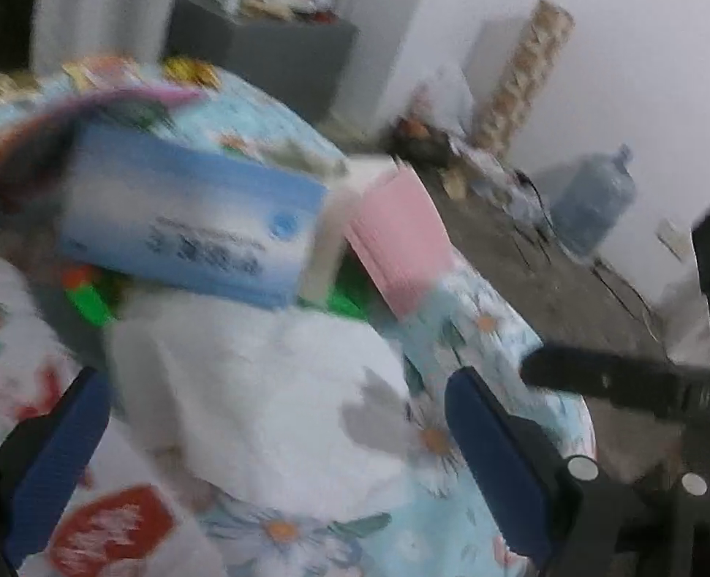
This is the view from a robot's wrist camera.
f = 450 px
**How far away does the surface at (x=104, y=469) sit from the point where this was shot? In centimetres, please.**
Around 13.0 centimetres.

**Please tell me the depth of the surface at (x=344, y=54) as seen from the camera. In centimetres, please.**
The camera is 137.8 centimetres from the surface at (x=344, y=54).

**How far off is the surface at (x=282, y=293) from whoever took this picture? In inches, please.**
It's 9.4 inches away.

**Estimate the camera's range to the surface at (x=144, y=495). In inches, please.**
Maybe 5.2 inches.

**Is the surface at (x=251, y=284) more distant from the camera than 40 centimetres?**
No

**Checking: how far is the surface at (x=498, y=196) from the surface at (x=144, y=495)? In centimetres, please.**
Approximately 167.4 centimetres.

